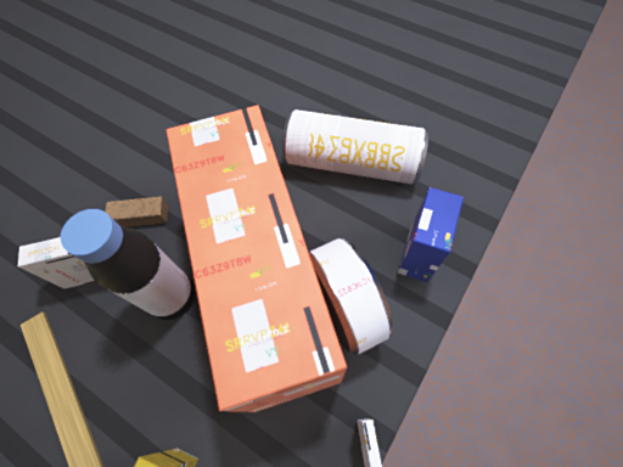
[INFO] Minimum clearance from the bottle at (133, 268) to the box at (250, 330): 1.1 in
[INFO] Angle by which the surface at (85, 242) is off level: 0 deg
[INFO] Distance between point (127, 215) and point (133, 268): 5.3 in
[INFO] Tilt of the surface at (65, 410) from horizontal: 0 deg
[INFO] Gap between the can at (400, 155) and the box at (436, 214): 1.4 in
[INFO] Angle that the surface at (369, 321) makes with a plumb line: 45 deg
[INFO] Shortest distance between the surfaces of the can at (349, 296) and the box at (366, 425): 1.7 in
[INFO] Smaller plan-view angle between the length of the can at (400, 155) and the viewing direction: 73 deg
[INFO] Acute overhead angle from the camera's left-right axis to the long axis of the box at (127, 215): 5 deg
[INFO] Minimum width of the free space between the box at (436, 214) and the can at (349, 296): 1.6 in
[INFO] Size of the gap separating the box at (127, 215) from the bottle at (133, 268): 2.1 in
